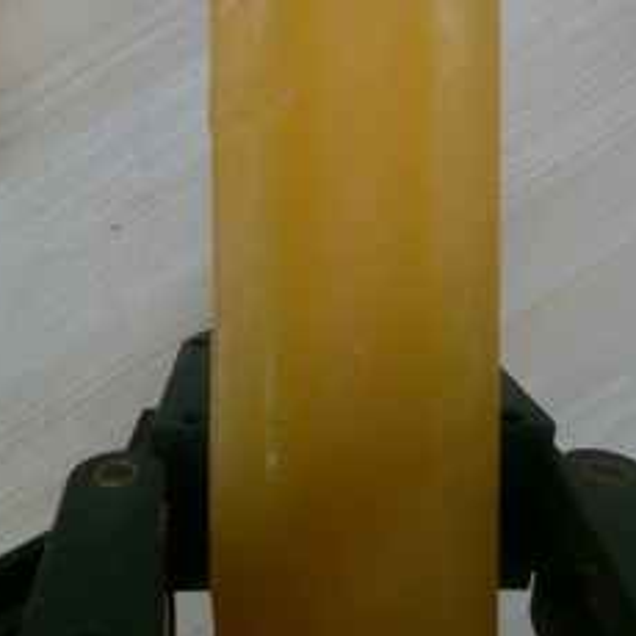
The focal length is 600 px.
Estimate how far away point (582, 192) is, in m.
0.161
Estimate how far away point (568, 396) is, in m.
0.161
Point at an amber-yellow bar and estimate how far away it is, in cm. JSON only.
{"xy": [355, 81], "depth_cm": 6.4}
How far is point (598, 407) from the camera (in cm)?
16.1
